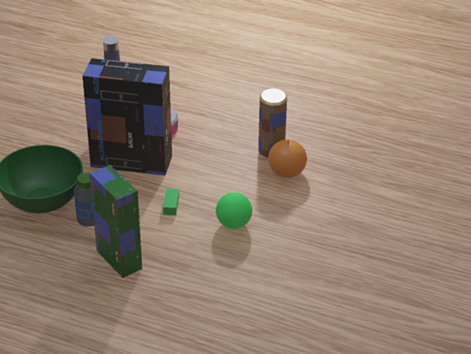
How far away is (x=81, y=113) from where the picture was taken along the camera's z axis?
2.332m

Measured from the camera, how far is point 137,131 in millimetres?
2115

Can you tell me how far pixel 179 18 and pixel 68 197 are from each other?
73.8cm

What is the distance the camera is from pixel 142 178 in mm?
2163

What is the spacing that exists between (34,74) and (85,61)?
118mm

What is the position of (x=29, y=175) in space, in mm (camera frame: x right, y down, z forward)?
(-391, -3, 2137)

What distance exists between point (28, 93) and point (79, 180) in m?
0.451

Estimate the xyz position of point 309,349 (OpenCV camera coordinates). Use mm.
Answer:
(119, 278, 1820)

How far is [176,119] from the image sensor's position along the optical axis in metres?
2.263

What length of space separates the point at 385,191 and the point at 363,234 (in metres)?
0.135

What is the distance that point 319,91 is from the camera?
94.49 inches

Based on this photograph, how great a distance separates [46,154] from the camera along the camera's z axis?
84.17 inches

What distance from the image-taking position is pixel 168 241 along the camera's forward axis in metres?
2.022

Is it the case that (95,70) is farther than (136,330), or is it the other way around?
(95,70)

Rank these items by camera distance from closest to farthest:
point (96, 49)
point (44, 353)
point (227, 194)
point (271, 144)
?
point (44, 353) → point (227, 194) → point (271, 144) → point (96, 49)

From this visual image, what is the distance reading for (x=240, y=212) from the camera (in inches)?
79.06

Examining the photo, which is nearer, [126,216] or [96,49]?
[126,216]
